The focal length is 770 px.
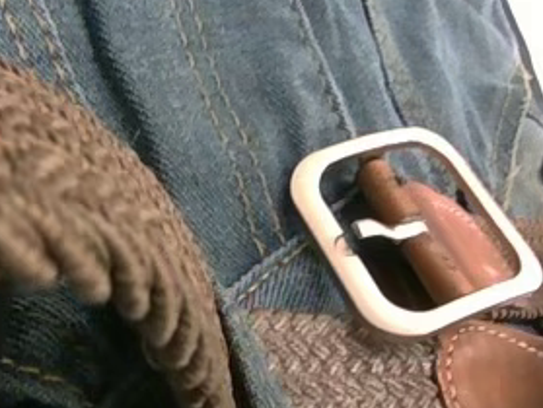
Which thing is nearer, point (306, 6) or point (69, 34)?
point (69, 34)

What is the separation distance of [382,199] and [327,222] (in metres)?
0.016

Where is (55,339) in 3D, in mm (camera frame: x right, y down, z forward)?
(-29, 18, 102)

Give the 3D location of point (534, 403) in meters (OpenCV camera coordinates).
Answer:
(0.053, 0.040, 0.161)

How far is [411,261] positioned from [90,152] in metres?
0.102

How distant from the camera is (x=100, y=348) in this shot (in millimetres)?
105

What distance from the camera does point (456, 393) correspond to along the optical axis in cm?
14.7

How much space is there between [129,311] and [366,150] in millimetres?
110

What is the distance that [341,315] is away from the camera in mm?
145

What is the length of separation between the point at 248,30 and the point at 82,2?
0.048m

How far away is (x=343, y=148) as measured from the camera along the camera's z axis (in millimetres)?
163

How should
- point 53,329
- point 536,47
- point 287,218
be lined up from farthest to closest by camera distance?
point 536,47, point 287,218, point 53,329

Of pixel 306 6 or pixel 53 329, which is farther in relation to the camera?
pixel 306 6

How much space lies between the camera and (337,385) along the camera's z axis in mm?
132

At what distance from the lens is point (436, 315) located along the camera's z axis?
0.489ft

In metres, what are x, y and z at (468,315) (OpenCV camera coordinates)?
(0.038, 0.022, 0.154)

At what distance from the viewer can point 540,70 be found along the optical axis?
409 mm

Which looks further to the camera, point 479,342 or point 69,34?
point 479,342

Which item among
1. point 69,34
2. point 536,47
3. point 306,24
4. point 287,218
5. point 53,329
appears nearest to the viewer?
point 53,329

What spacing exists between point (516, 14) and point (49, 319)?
36.8cm

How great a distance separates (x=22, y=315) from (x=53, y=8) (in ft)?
0.192

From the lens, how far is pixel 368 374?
5.43 inches

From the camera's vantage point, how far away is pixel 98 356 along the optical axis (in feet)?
0.344
